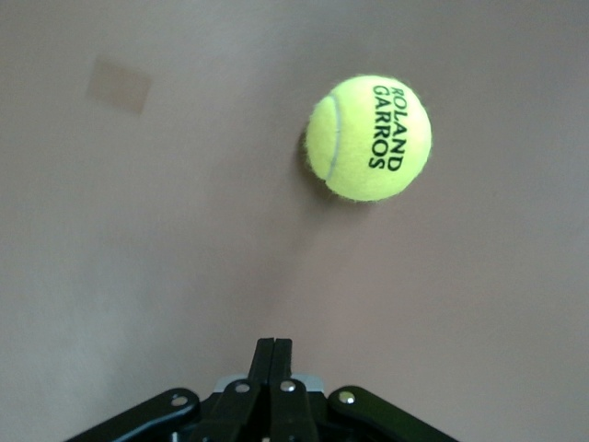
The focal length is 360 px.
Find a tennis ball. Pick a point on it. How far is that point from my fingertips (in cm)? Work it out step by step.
Where the fingertips would meet: at (275, 359), depth ≈ 16.4 cm
Tennis ball: at (369, 129), depth ≈ 17.3 cm
Forward = object depth - fingertip depth = 17.3 - 16.4 = 0.9 cm
Right of the fingertips ≈ 4.5 cm
Down from the fingertips ≈ -10.9 cm
Straight-line distance = √(forward² + right² + down²) = √(0.9² + 4.5² + (-10.9)²) = 11.8 cm
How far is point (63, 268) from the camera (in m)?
0.21
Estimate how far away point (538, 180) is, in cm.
26.9
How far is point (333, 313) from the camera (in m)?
0.26
